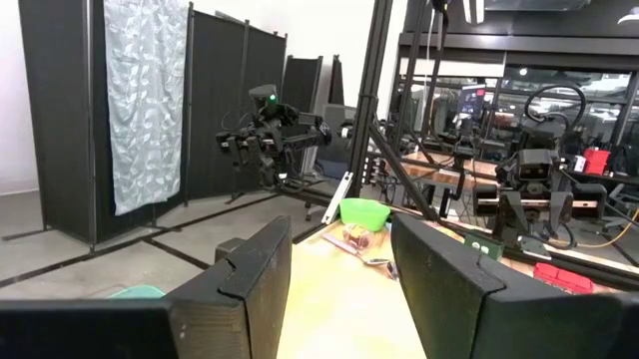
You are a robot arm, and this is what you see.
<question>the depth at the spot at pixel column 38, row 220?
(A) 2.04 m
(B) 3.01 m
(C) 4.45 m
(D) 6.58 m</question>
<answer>(A)</answer>
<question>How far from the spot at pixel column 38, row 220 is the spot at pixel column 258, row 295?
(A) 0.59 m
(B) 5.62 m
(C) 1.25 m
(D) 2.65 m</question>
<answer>(D)</answer>
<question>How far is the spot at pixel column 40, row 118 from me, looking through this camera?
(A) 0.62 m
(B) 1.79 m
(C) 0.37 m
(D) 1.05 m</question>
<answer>(B)</answer>
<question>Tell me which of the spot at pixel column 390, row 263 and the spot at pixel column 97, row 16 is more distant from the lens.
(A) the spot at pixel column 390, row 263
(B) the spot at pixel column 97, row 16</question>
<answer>(B)</answer>
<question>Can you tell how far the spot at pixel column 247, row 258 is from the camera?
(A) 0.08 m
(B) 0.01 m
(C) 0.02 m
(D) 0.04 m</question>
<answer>(A)</answer>
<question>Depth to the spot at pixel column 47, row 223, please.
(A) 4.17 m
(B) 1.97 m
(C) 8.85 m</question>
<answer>(B)</answer>
